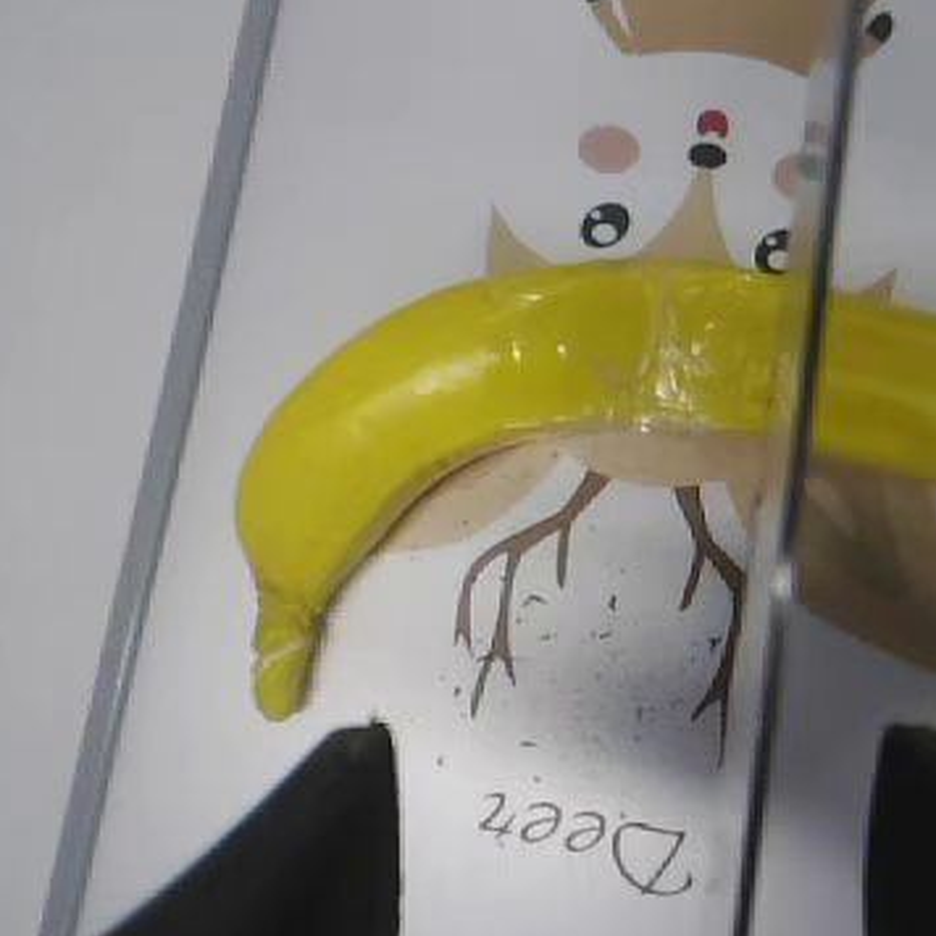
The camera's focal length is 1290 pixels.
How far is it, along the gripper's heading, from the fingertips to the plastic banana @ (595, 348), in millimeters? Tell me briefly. 141 mm or so.
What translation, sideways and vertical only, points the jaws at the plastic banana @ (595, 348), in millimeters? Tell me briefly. The offset is 5 mm left and 10 mm up.
